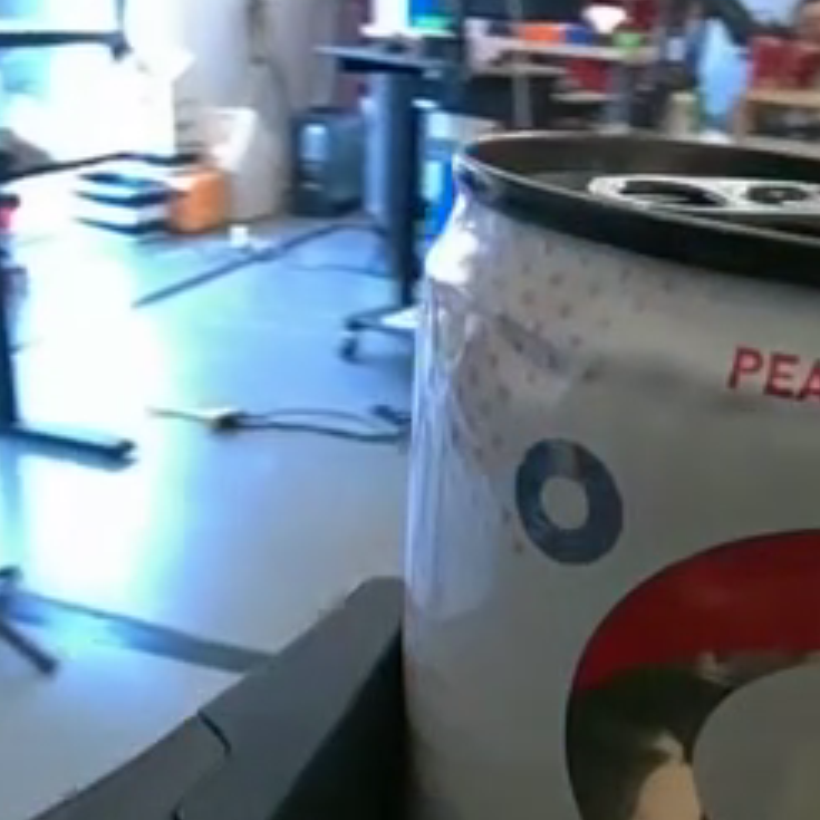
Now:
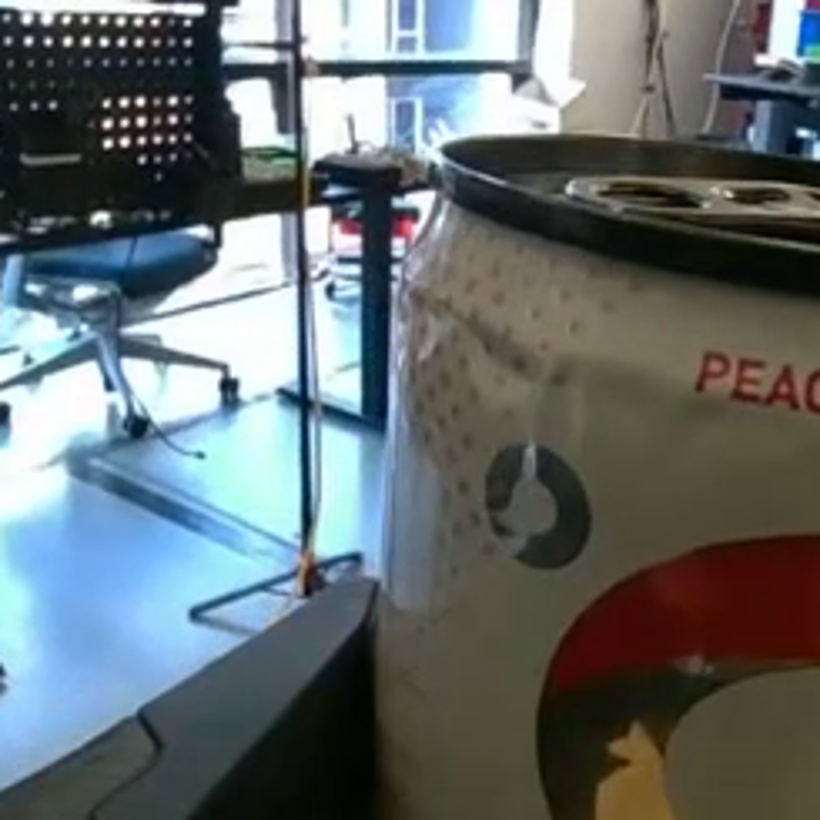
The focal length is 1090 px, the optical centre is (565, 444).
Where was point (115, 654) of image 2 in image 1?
out of view
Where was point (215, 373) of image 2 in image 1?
out of view
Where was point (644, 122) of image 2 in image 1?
[257, 96]
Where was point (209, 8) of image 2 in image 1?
out of view
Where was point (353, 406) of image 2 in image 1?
out of view
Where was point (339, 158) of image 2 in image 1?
out of view
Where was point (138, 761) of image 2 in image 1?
on the gripper
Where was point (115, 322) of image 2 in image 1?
out of view
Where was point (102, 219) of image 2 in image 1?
out of view
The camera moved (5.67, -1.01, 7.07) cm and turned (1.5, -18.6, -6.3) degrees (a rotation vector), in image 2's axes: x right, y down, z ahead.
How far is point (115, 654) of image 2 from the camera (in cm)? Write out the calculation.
Match in image 1: out of view, so can't triangulate
Depth by eye ≈ 202.4 cm
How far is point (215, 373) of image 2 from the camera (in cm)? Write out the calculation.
Match in image 1: out of view, so can't triangulate
Depth by eye ≈ 332.8 cm
